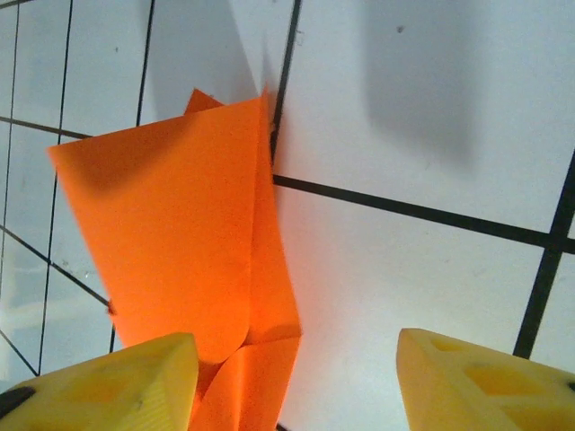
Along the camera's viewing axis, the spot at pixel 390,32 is 117 mm out.
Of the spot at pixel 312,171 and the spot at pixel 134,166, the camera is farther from the spot at pixel 312,171.
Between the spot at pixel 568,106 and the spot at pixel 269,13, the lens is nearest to the spot at pixel 568,106.
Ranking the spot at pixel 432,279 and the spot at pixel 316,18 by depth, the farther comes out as the spot at pixel 316,18.
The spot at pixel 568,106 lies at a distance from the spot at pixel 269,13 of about 112 mm.
